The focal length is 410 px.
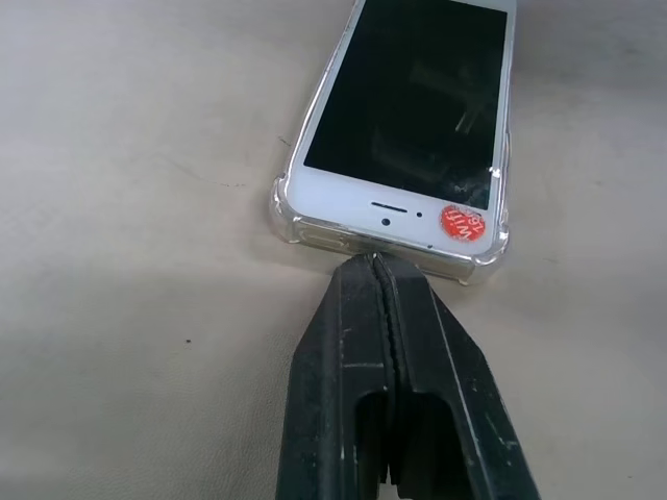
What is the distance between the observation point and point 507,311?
0.104 m

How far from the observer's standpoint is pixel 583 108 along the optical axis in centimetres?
13.6

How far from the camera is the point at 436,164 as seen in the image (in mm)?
114

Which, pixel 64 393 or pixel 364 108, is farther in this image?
pixel 364 108

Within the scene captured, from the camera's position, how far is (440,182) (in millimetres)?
111

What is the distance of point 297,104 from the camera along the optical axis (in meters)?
0.131

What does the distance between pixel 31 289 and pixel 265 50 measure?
0.102 meters

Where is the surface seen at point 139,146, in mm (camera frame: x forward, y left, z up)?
(120, 57, 31)

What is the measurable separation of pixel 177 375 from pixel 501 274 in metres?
0.084

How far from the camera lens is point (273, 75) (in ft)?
0.445

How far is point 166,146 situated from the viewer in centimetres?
12.1

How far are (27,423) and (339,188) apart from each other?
87 millimetres

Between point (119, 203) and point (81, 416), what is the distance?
55mm

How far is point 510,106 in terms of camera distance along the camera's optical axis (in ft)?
0.443

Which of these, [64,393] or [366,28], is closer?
[64,393]

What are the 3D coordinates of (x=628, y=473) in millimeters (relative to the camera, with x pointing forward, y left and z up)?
(86, -63, -47)
